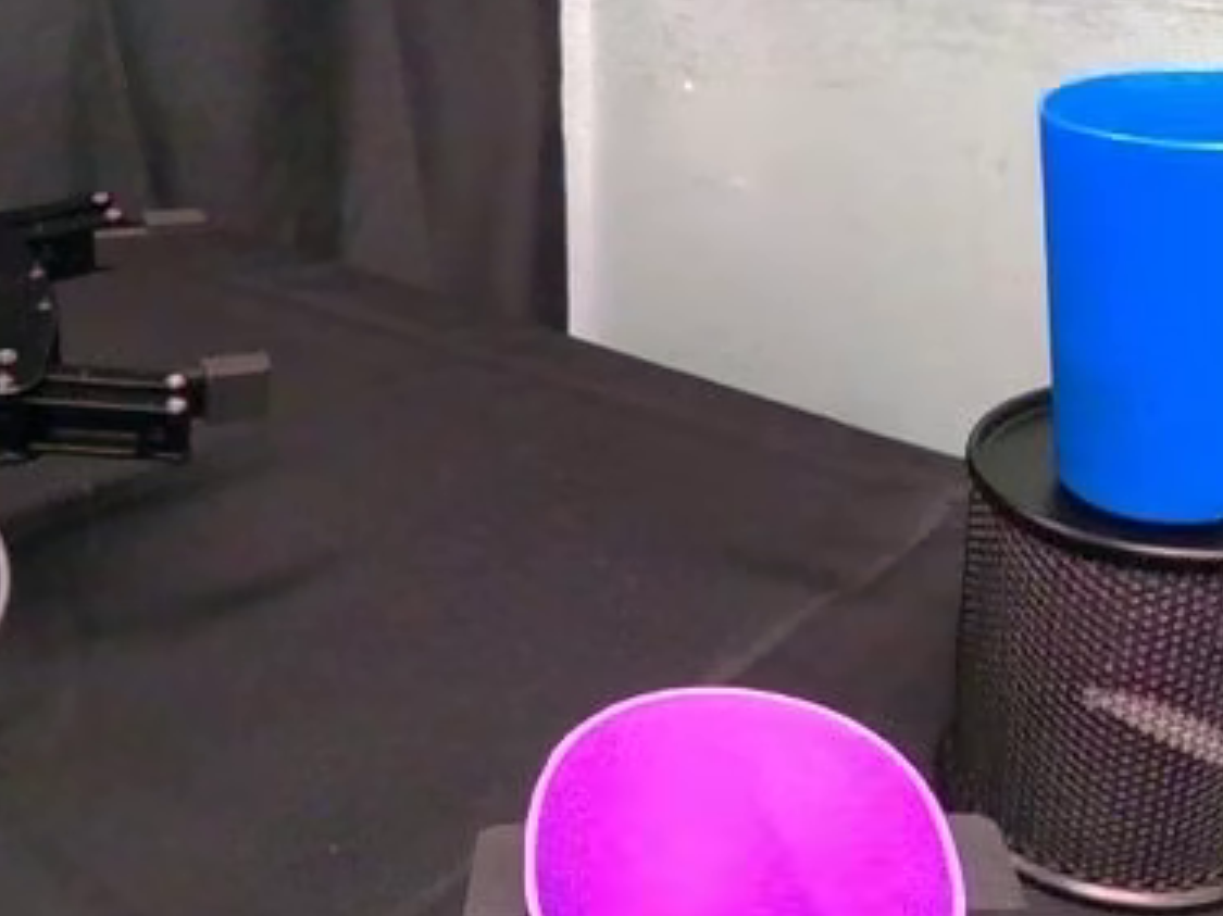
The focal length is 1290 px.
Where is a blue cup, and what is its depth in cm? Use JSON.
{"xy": [1205, 193], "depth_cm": 22.4}
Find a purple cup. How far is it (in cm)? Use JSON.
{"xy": [748, 907], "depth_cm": 17.2}
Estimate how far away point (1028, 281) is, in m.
0.80
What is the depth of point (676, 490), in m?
0.50
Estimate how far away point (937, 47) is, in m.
0.79
